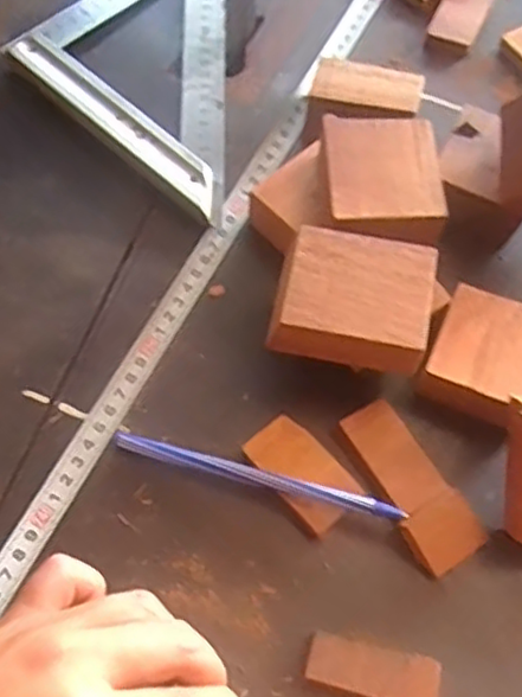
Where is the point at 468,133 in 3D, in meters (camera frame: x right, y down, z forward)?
(0.112, -0.116, 0.426)

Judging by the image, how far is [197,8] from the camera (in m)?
0.504

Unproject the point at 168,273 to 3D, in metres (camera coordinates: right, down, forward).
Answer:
(-0.050, -0.040, 0.412)

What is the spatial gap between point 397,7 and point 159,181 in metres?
0.208

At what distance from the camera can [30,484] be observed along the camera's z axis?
358 mm

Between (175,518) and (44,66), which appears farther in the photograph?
(44,66)

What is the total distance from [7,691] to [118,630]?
1.76 inches

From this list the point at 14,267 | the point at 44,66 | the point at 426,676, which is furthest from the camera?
the point at 44,66

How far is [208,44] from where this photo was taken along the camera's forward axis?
493mm

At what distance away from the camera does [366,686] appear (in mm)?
317

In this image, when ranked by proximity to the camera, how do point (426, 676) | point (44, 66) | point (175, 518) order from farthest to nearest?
1. point (44, 66)
2. point (175, 518)
3. point (426, 676)

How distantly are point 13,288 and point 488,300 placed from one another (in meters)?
0.246

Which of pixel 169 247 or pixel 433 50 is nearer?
pixel 169 247

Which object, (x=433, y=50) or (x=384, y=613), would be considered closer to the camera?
(x=384, y=613)

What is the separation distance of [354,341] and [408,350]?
0.024m

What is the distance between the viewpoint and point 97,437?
1.223 feet

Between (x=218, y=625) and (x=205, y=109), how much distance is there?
0.294 metres

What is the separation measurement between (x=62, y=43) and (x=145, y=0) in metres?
0.064

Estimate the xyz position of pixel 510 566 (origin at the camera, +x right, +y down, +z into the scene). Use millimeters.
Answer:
(114, 99, 350)

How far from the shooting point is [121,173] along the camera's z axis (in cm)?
43.5

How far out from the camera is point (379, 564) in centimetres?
34.8

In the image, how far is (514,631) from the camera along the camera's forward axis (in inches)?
13.26

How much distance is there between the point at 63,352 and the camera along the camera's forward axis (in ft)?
1.293
